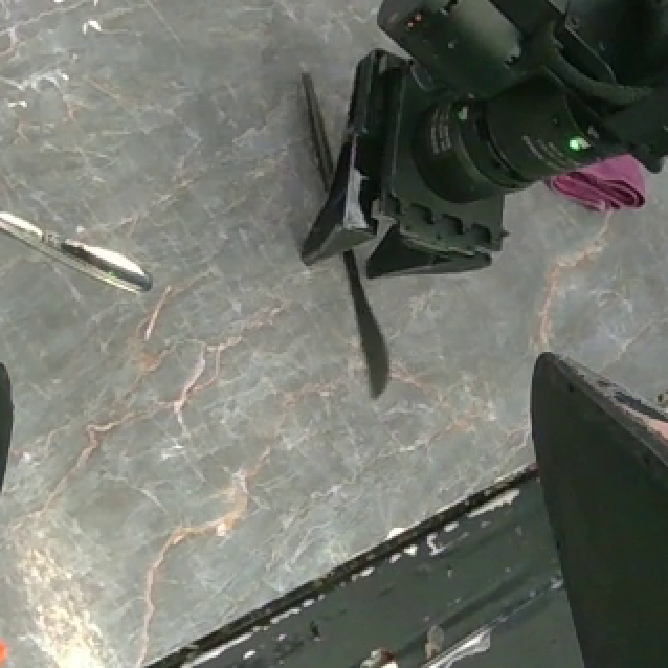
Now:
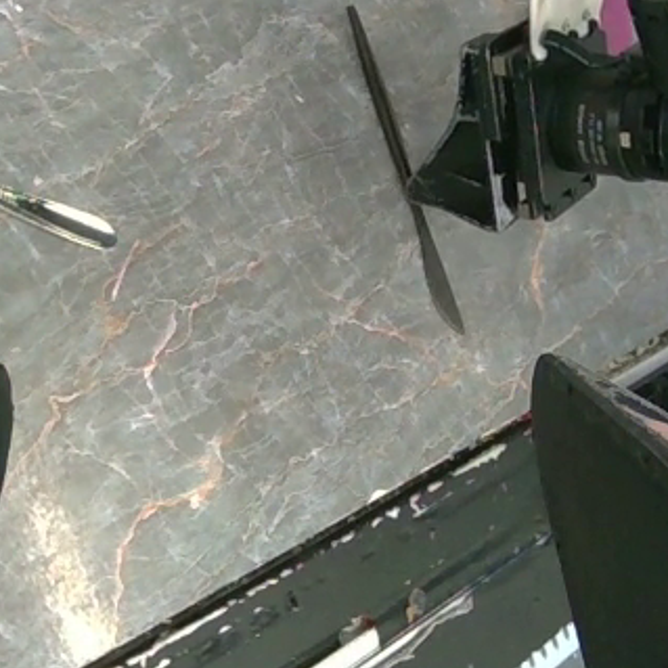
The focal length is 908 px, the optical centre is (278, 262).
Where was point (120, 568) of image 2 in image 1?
[150, 590]
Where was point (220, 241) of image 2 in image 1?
[246, 289]
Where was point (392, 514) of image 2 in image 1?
[410, 551]
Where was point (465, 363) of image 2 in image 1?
[478, 410]
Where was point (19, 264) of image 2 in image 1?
[62, 303]
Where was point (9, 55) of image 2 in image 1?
[56, 117]
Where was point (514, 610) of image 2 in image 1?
[531, 651]
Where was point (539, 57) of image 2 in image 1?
moved
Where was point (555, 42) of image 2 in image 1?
moved
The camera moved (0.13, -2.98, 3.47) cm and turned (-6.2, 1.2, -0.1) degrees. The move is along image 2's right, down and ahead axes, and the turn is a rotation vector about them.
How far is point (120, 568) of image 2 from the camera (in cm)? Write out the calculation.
In image 1: (150, 590)
Lens distortion: small
Without the rotation = (150, 590) rotated by (6.2, -1.2, 0.1) degrees = (134, 483)
Disparity in y = 483 - 568 = -85 px
Pixels from centre = 483 - 262 = 221 px
Depth = (focal length × move down - pixels from centre × move ahead) / disparity = (908 × (-2.98) - 221 × 3.47) / (-85) = (-2705.84 - 766.87) / (-85) = -3472.71 / (-85) = 40.9 cm
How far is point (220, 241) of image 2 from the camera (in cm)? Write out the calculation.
In image 1: (246, 289)
Lens distortion: small
Without the rotation = (246, 289) rotated by (6.2, -1.2, 0.1) degrees = (227, 190)
Disparity in y = 190 - 241 = -51 px
Pixels from centre = 190 - 262 = -72 px
Depth = (focal length × move down - pixels from centre × move ahead) / disparity = (908 × (-2.98) - (-72) × 3.47) / (-51) = (-2705.84 - (-249.84)) / (-51) = -2456 / (-51) = 48.2 cm
